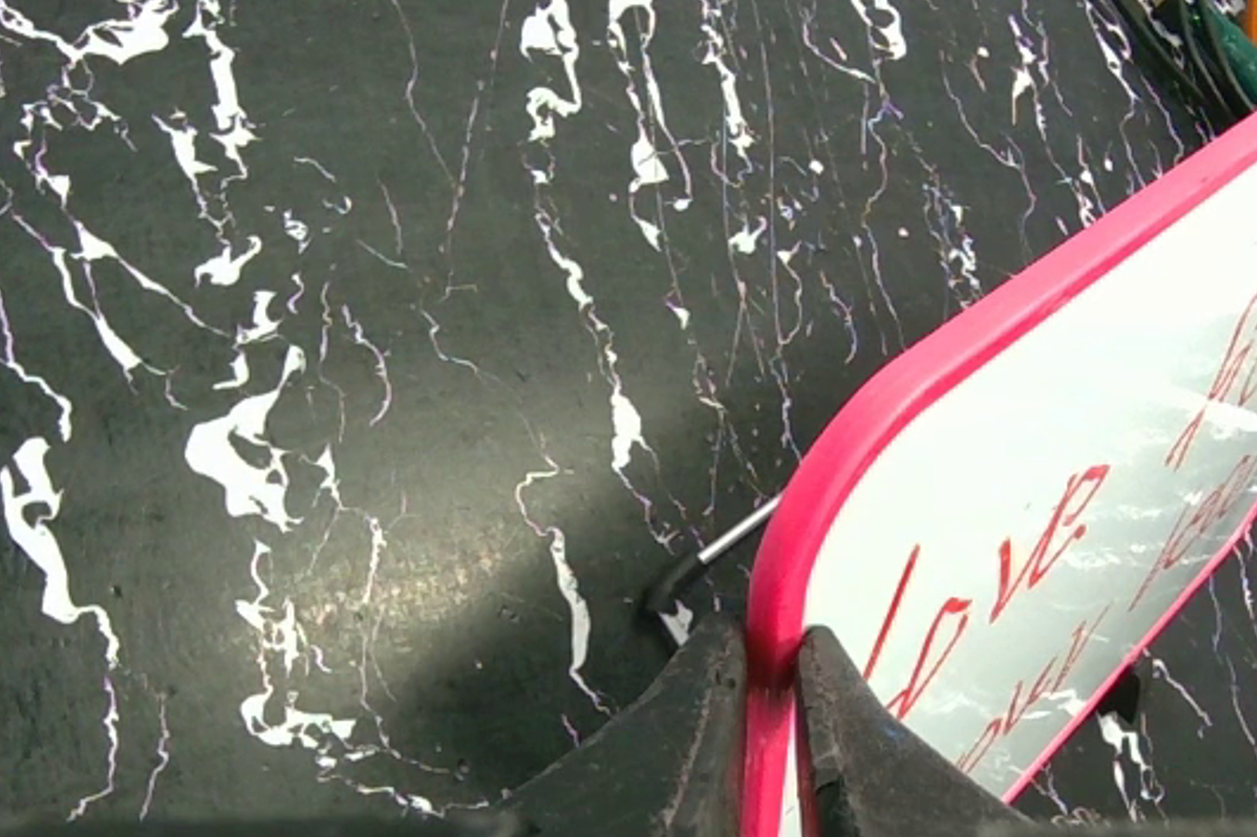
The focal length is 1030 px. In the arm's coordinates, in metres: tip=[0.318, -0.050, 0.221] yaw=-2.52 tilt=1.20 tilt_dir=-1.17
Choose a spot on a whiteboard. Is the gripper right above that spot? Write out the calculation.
Whiteboard: pixel (1028, 489)
Spot straight below the gripper: (448, 715)
Offset right in the picture ≈ 0.055 m
Offset up in the picture ≈ 0.031 m
Picture right, in the arm's axes = (cos(yaw), sin(yaw)) = (cos(-2.52), sin(-2.52)) = (-0.813, -0.582)
Picture up, in the arm's axes = (-sin(yaw), cos(yaw)) = (0.582, -0.813)
Move = offset right * picture right + offset up * picture up = 0.055 * (-0.813, -0.582) + 0.031 * (0.582, -0.813) = (-0.027, -0.057) m
Target = tip + move = (0.318, -0.050) + (-0.027, -0.057) = (0.291, -0.107) m
Length of the move = sqrt((-0.027)^2 + (-0.057)^2) = 0.063 m
Lined up (within 0.02 m)? 0.063 >= 0.02, so no
